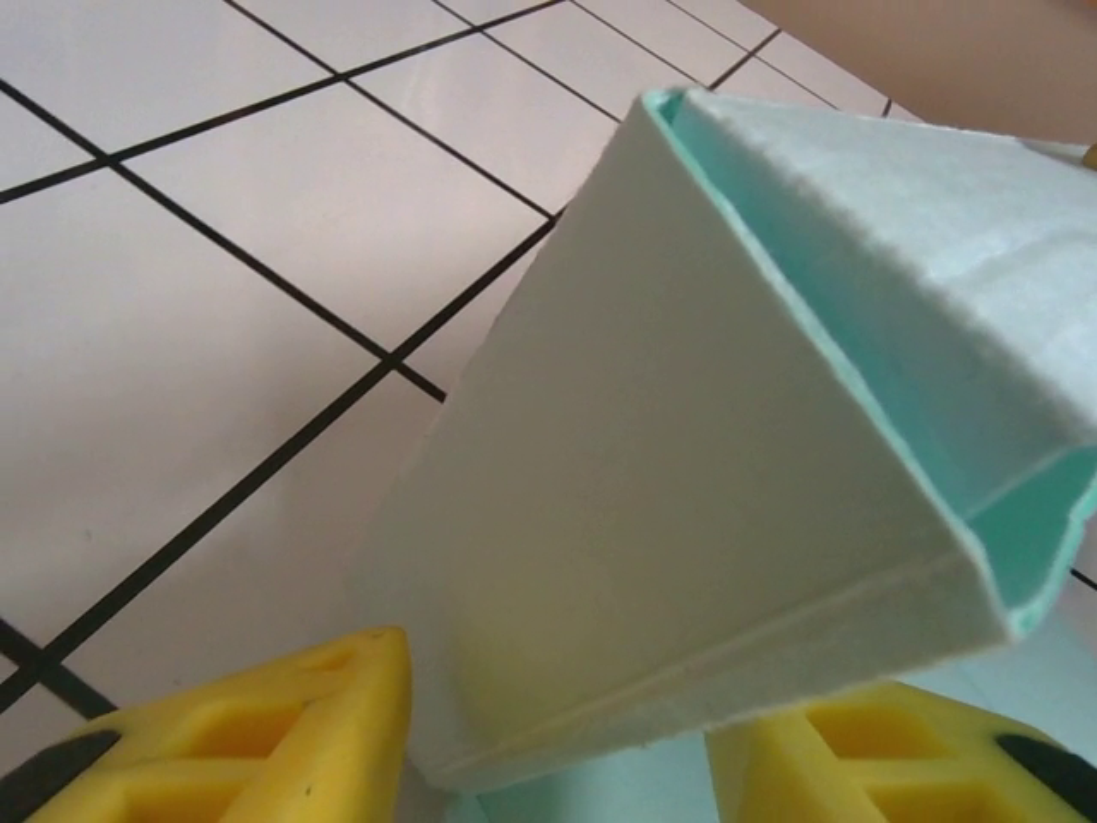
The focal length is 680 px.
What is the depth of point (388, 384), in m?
0.178
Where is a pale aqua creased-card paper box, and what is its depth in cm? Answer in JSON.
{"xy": [756, 458], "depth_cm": 4.8}
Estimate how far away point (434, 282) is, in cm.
20.8
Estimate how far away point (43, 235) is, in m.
0.167
